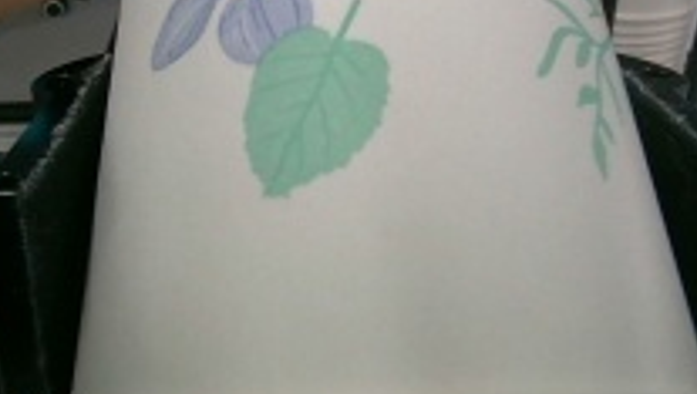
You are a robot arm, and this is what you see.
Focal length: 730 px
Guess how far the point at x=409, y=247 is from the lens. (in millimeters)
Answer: 72 mm
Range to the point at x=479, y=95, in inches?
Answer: 3.1 in
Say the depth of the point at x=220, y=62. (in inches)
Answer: 3.2 in
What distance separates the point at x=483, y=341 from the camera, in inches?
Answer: 2.8 in
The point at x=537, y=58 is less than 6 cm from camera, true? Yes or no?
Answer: No
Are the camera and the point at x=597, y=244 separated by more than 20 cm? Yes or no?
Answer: No
